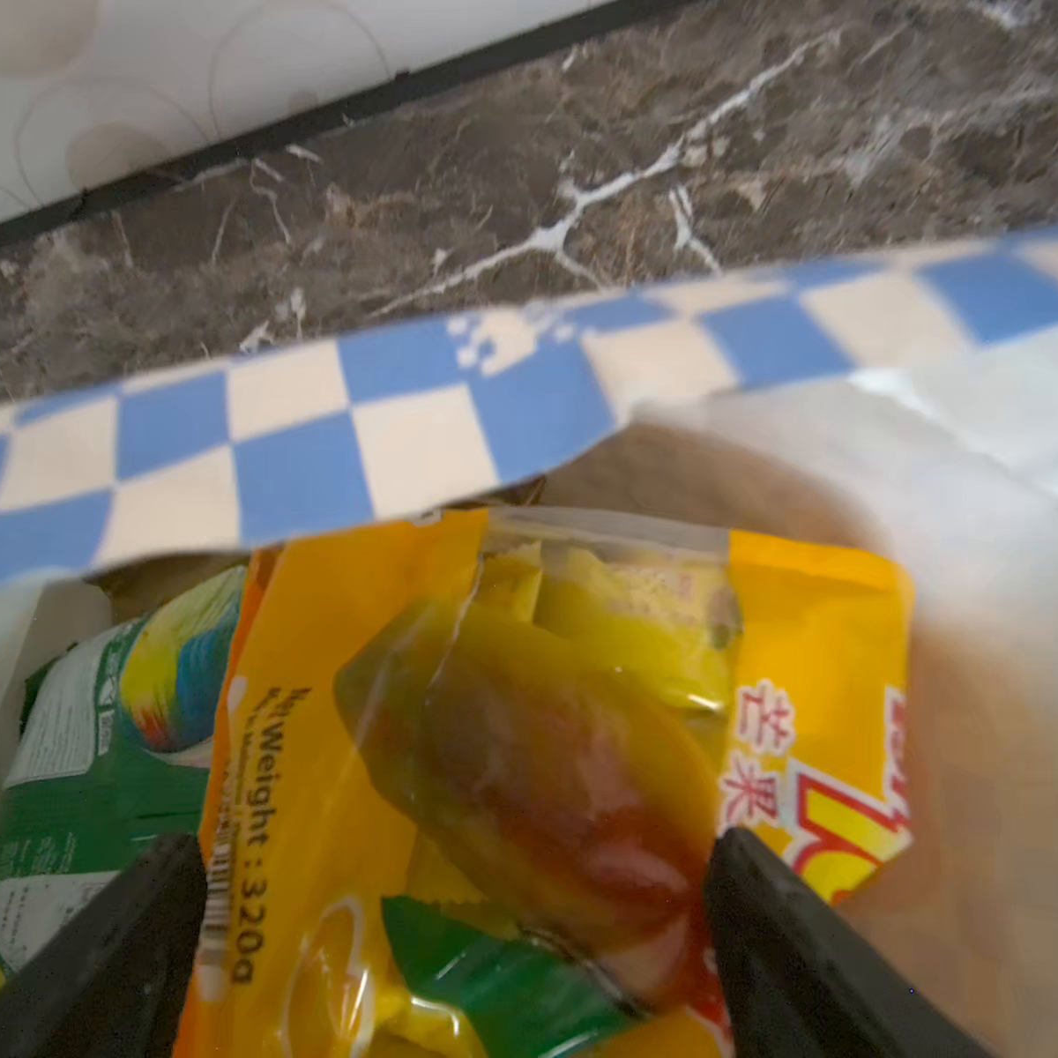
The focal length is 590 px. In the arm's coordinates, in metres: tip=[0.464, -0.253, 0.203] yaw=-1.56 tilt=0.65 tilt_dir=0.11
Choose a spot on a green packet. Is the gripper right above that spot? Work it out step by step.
Green packet: pixel (82, 750)
Spot straight below the gripper: (448, 870)
Gap right in the picture: about -0.114 m
Gap up in the picture: about 0.004 m
Picture right, in the arm's axes = (cos(yaw), sin(yaw)) = (cos(-1.56), sin(-1.56)) = (0.011, -1.000)
Picture up, in the arm's axes = (-sin(yaw), cos(yaw)) = (1.000, 0.011)
Move = gap right * picture right + gap up * picture up = -0.114 * (0.011, -1.000) + 0.004 * (1.000, 0.011) = (0.003, 0.114) m
Goal = tip + move = (0.464, -0.253) + (0.003, 0.114) = (0.467, -0.139) m
Length of the move = sqrt(0.003^2 + 0.114^2) = 0.114 m
Lined up (within 0.02 m)? 0.114 >= 0.02, so no
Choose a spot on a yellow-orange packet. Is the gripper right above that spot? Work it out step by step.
Yellow-orange packet: pixel (439, 733)
Spot straight below the gripper: (448, 870)
Gap right in the picture: about -0.001 m
Gap up in the picture: about 0.020 m
Picture right, in the arm's axes = (cos(yaw), sin(yaw)) = (cos(-1.56), sin(-1.56)) = (0.011, -1.000)
Picture up, in the arm's axes = (-sin(yaw), cos(yaw)) = (1.000, 0.011)
Move = gap right * picture right + gap up * picture up = -0.001 * (0.011, -1.000) + 0.020 * (1.000, 0.011) = (0.020, 0.001) m
Goal = tip + move = (0.464, -0.253) + (0.020, 0.001) = (0.484, -0.252) m
Length of the move = sqrt(0.020^2 + 0.001^2) = 0.02002 m
Lined up (within 0.02 m)? 0.02002 >= 0.02, so no
